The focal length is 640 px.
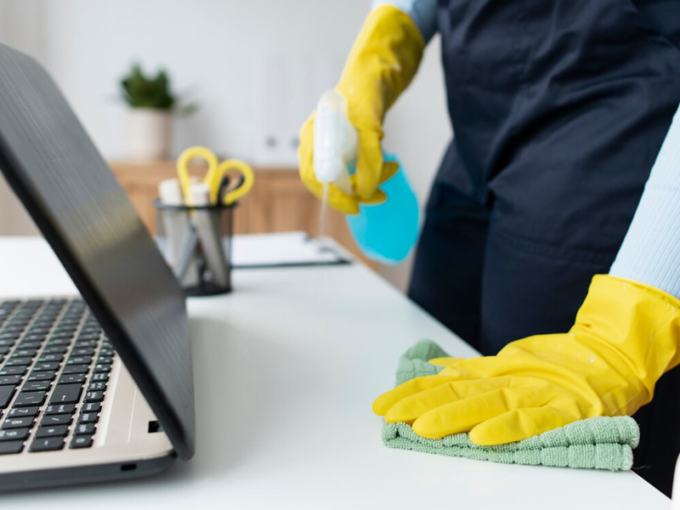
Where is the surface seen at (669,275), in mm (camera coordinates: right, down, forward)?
(292, 18, 567)

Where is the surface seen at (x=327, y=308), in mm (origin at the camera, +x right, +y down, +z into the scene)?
(-18, 77, 911)

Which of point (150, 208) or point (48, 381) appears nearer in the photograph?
point (48, 381)

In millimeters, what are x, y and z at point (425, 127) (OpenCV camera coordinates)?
(454, -675, 3393)

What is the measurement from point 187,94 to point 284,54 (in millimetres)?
516

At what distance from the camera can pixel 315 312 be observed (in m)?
0.89

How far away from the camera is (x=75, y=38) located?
294 centimetres

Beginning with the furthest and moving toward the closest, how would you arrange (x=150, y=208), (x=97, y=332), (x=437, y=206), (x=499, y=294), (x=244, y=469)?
(x=150, y=208) → (x=437, y=206) → (x=499, y=294) → (x=97, y=332) → (x=244, y=469)

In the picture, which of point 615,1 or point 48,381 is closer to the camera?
point 48,381

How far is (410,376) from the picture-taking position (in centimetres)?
58

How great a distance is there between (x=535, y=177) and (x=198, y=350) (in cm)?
45

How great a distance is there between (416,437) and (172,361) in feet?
0.63

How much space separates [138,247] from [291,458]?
0.30 m

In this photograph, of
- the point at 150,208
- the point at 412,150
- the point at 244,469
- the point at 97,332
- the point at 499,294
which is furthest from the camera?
the point at 412,150

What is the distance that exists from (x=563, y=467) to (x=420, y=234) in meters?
0.79

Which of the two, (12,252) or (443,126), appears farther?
(443,126)

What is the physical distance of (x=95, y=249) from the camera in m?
0.41

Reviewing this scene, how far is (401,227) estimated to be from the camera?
113cm

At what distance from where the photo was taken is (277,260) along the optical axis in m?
1.26

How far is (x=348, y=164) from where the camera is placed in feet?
2.78

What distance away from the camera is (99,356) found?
1.84ft

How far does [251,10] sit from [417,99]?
96 centimetres

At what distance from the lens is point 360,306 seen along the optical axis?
921 millimetres
